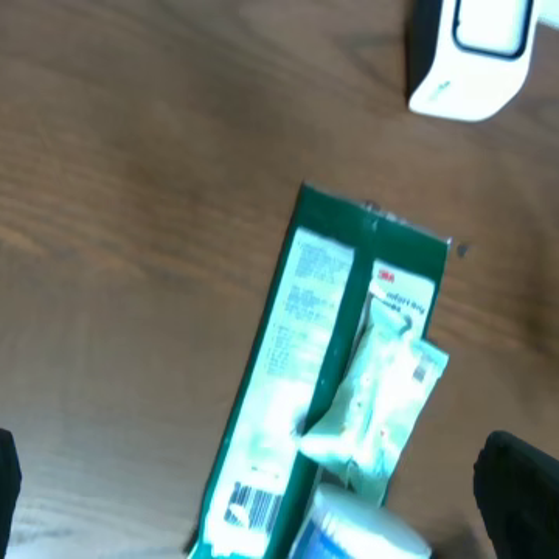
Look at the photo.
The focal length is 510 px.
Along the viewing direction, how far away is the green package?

412 mm

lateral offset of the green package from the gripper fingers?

right by 89 mm

